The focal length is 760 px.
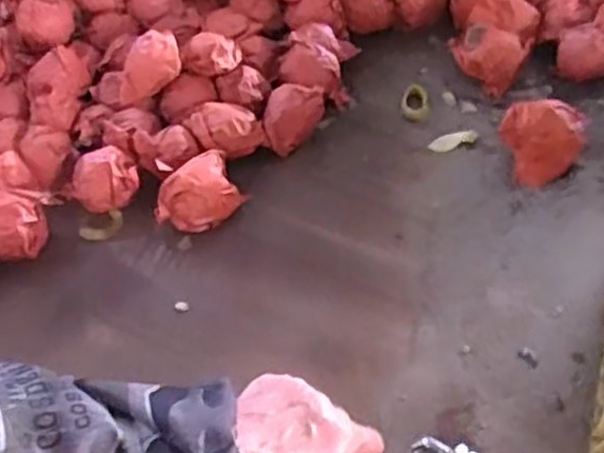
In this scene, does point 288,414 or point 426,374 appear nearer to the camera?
point 288,414

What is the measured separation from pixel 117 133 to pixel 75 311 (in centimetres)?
26.2

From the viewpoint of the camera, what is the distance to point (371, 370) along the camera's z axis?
89.5 cm

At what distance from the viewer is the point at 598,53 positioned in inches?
43.65

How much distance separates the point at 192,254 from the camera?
1035mm

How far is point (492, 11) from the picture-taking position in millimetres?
1129

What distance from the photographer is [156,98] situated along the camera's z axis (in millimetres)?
1154

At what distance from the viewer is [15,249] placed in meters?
0.996

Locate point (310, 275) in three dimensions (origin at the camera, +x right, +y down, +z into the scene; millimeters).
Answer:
(11, 64, 993)

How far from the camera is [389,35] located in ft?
4.043

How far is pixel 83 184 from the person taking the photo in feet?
3.467

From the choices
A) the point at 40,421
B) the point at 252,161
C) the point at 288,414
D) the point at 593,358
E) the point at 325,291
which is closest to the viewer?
the point at 40,421

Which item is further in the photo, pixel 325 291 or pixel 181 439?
pixel 325 291

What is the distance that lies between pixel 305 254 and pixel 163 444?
1.959ft

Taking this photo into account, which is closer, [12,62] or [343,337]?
[343,337]

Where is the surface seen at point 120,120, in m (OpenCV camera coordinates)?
(-0.268, -0.157, 1.113)

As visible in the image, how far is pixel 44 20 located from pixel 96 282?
1.458 ft

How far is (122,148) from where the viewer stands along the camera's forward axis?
1080mm

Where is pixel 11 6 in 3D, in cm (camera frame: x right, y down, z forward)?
(-49.0, -37.0, 126.2)

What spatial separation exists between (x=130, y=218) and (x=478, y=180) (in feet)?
1.605

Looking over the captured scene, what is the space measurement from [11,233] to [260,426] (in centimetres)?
63.4

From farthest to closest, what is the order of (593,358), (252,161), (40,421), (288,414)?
(252,161) → (593,358) → (288,414) → (40,421)

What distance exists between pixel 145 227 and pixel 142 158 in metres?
0.100
